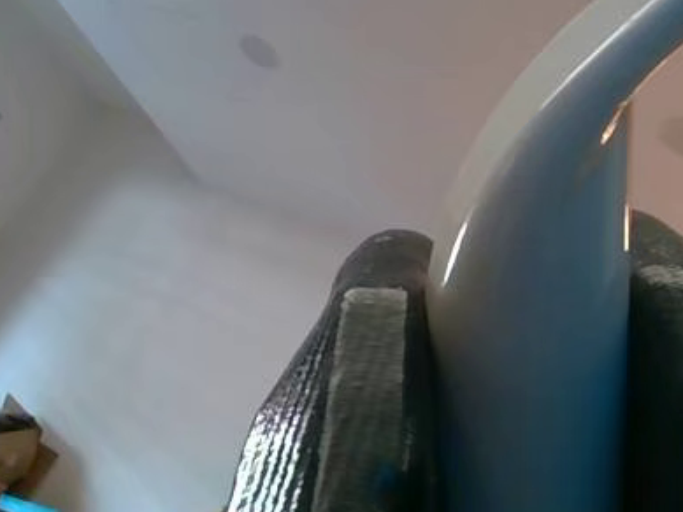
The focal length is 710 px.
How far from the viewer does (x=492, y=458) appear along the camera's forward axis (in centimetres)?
6.7

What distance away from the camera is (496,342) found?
65mm

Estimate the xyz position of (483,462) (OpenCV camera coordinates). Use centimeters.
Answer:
(1.4, 2.0, 6.8)

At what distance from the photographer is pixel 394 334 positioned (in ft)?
0.215

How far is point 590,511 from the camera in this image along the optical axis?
6.7 cm

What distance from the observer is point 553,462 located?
66 mm

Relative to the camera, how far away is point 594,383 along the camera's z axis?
0.208 feet

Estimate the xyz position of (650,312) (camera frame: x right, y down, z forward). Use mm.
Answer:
(29, 5, 64)

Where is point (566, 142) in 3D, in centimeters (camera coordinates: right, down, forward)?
(2.0, -1.0, 6.3)

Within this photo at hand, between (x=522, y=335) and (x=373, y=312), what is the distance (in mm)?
14

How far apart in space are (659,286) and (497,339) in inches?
0.66

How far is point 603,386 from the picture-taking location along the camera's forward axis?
64 mm

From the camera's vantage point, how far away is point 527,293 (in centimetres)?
6.3

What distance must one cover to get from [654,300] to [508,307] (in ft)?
0.047

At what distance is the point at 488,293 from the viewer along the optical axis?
6.4cm
